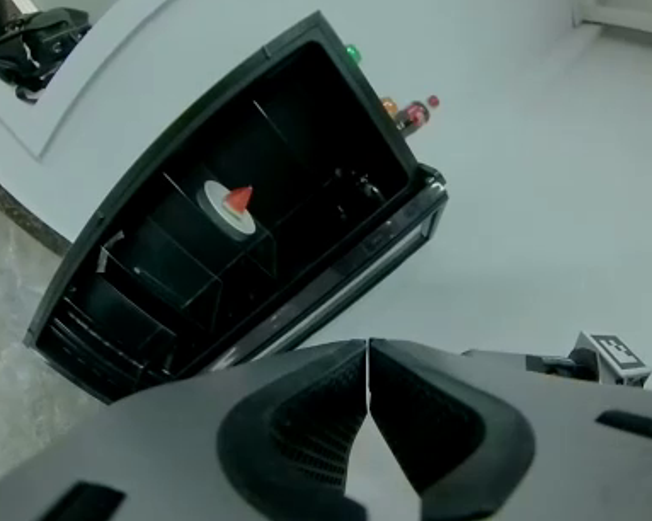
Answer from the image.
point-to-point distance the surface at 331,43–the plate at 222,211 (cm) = 40.2
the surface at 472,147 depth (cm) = 85.0
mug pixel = Mug not found
